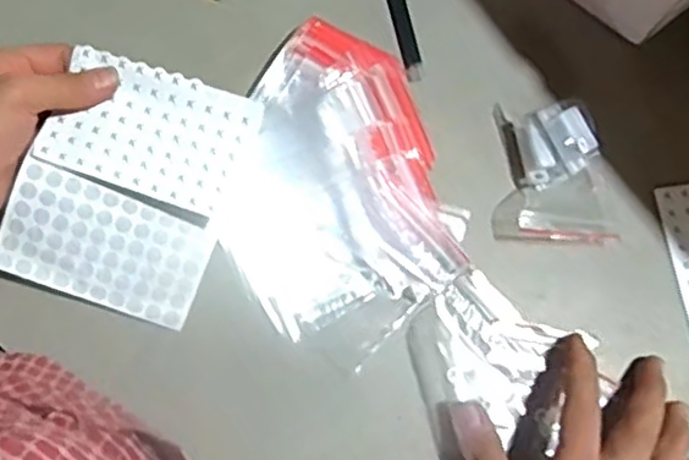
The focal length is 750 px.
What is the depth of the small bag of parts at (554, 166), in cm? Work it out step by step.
Edges: (553, 103), (553, 244)
Physical size ≈ 9.0 cm
Size in the image = 244 - 103 = 141 px
Distance from the camera = focal length * physical size / size in the image = 750 * 9.0 / 141 = 47.9 cm
